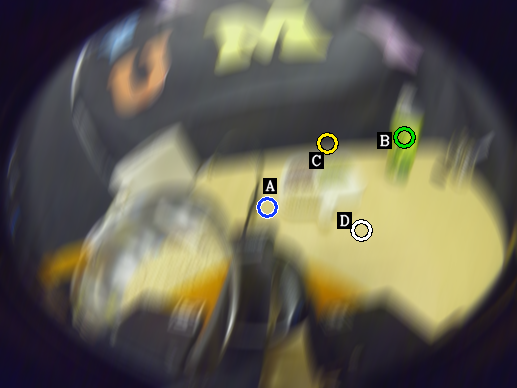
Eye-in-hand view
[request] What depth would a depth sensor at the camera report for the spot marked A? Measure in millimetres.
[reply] It's about 332 millimeters away.
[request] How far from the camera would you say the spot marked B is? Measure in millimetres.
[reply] 226 millimeters from the camera.
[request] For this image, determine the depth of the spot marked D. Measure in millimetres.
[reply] 235 millimeters.
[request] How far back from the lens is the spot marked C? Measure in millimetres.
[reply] Looks like 535 millimeters.
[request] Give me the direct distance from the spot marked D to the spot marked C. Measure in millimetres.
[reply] The distance is about 405 millimeters.
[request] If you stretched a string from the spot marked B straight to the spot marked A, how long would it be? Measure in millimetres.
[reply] approx 319 millimeters
